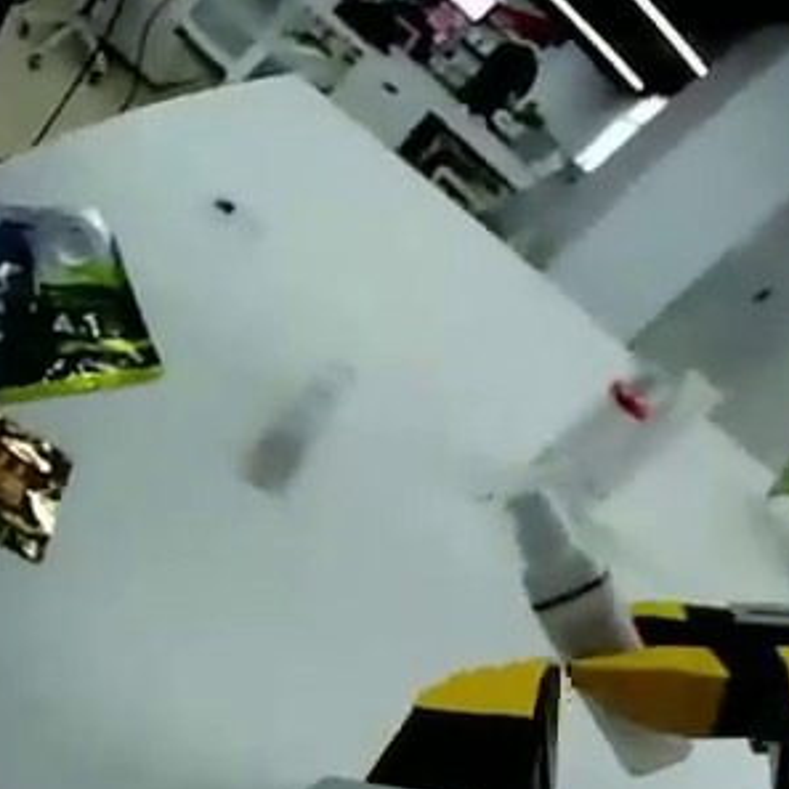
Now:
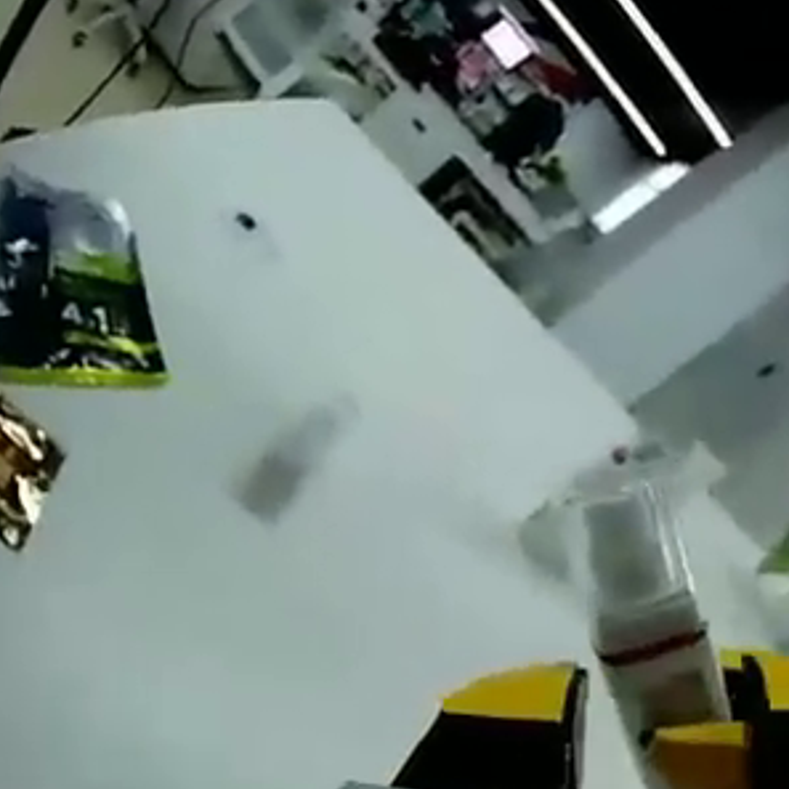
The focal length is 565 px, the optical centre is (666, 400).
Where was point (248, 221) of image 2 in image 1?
[227, 206]
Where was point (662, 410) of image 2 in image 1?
[660, 343]
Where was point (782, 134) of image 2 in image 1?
[759, 59]
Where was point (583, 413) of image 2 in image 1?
[581, 355]
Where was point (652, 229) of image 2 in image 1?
[636, 164]
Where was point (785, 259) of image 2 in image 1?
[772, 182]
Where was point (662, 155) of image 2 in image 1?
[640, 89]
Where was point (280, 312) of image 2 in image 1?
[267, 290]
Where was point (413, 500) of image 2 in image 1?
[416, 457]
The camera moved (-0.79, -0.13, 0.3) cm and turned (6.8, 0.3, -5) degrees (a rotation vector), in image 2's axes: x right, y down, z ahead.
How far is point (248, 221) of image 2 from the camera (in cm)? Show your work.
Same point in image 1: (227, 206)
Lens distortion: too large to triangulate
Estimated depth: about 38.7 cm
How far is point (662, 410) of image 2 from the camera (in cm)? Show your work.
Same point in image 1: (660, 343)
Lens distortion: small
With the camera's turn undone = (660, 343) rotated by (-6.8, -0.3, 5) degrees = (659, 410)
Disparity in x = 659 - 662 = -3 px, too small to triangulate
Estimated depth: about 409.6 cm
